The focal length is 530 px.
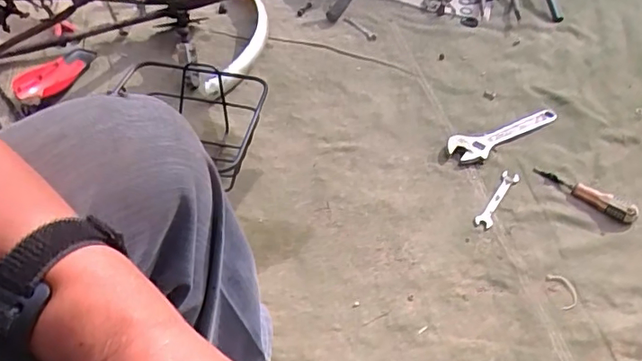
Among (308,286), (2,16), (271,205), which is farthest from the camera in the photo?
(2,16)

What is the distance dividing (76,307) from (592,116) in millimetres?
1057

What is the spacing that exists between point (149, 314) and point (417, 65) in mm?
983

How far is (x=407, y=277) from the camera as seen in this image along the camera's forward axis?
2.724 feet

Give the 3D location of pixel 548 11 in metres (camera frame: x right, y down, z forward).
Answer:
(0.541, -0.402, 1.255)

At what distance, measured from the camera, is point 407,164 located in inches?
38.30

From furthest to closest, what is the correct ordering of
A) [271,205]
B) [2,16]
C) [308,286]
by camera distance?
[2,16], [271,205], [308,286]

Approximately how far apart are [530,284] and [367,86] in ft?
1.65

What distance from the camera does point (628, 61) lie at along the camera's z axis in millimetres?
1167

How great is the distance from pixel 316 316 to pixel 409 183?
0.30m

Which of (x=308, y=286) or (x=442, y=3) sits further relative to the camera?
(x=442, y=3)

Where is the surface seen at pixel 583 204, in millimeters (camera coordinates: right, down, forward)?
(456, 41, 921)

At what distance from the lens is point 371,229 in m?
0.89

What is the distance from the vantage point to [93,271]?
0.24 metres

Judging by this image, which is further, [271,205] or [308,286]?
[271,205]

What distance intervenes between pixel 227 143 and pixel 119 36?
1.502ft

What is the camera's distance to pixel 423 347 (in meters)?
0.76

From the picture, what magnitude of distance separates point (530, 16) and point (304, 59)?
0.54 m

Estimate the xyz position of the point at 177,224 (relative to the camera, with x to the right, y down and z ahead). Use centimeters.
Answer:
(-9.7, 3.0, 35.9)

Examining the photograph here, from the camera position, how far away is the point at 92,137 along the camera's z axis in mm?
325

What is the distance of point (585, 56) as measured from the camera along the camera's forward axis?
3.837ft

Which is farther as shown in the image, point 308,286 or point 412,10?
point 412,10

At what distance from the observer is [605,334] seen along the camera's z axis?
2.551 ft
